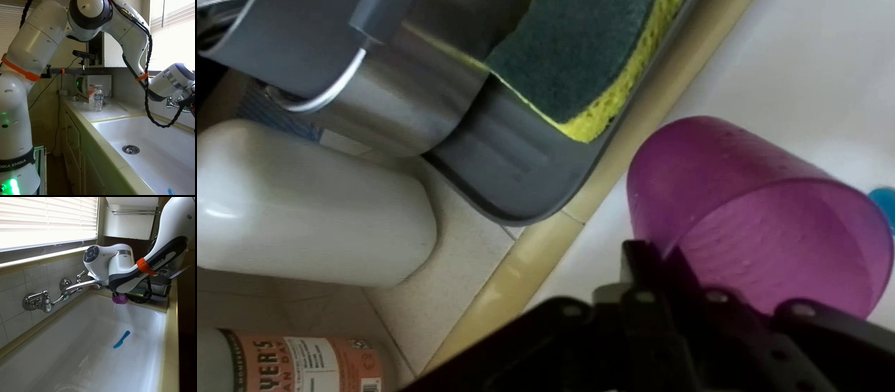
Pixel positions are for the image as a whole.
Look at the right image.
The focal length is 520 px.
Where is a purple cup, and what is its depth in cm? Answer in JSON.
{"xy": [712, 169], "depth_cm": 16.3}
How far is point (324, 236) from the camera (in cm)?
27.4
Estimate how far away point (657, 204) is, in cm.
17.3
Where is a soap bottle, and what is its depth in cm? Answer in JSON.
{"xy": [301, 389], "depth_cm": 27.2}
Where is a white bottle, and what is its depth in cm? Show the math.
Location: (301, 205)
Edges: (256, 274), (272, 130)
Size in the image = √((272 − 256)² + (274 − 130)²) = 145 px
Real size ≈ 7.5 cm
Depth = focal length × real size / size in the image = 520 × 7.5 / 145 = 26.9 cm
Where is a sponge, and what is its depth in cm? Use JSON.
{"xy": [584, 42], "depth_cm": 21.6}
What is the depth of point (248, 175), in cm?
24.2
